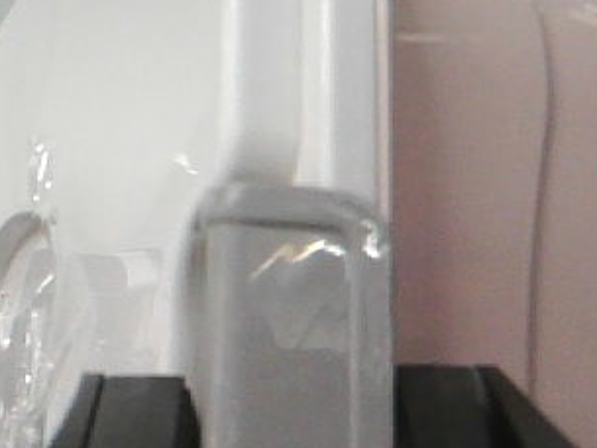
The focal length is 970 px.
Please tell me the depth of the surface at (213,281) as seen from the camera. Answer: Roughly 10.5 cm.
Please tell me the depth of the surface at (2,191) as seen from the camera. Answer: Roughly 23.7 cm.
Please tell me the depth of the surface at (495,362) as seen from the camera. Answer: Roughly 15.0 cm.
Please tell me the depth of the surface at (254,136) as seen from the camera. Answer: Roughly 11.8 cm.
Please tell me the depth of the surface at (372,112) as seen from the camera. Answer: Roughly 11.7 cm.
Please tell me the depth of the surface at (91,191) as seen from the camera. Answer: Roughly 17.0 cm.
